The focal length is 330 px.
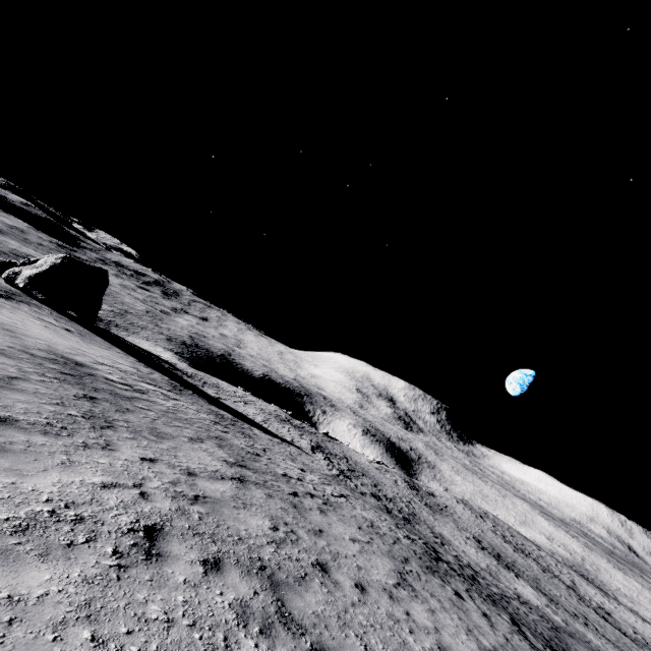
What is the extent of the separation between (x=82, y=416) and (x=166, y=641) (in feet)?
25.1

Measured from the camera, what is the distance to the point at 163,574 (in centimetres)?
409

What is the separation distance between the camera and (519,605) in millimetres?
19766

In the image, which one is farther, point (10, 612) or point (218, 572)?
point (218, 572)

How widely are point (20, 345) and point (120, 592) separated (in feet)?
47.0

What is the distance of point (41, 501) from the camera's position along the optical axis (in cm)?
430

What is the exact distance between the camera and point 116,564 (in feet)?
12.5

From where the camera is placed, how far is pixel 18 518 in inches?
149

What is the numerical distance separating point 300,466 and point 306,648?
63.0 ft

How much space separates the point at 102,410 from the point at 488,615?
15.0m

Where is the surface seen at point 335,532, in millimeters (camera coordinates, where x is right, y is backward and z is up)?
(316, -10641, -6767)

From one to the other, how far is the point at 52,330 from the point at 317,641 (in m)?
25.1

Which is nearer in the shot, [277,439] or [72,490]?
[72,490]

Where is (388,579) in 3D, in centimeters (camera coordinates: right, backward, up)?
(172, -894, -697)

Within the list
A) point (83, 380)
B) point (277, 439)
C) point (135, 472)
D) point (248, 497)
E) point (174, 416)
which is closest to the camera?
point (135, 472)

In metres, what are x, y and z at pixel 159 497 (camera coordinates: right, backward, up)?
(-3.15, -6.17, -3.27)

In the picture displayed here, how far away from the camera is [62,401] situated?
30.3 ft

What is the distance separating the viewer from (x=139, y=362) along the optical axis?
30391 millimetres

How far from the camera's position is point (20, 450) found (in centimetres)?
545

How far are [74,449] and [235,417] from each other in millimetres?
26433

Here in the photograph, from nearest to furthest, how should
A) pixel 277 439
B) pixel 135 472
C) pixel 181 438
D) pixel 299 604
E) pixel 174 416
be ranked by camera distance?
pixel 299 604, pixel 135 472, pixel 181 438, pixel 174 416, pixel 277 439

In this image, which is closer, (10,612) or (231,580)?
(10,612)

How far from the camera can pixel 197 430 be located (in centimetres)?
1439
